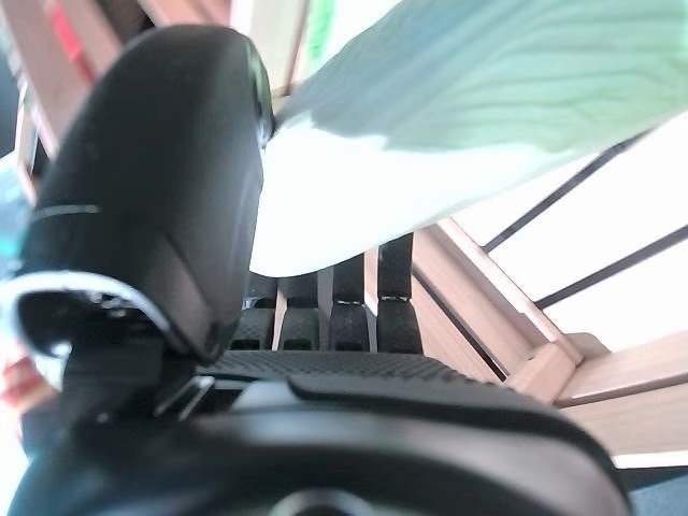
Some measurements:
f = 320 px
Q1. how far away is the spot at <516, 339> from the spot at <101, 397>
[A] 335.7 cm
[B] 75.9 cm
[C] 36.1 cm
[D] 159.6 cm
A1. C

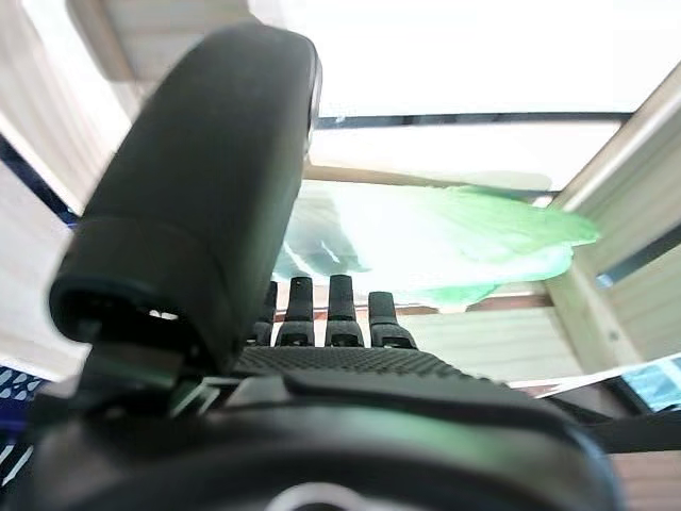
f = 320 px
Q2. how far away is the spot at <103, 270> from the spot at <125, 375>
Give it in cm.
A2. 1.7 cm

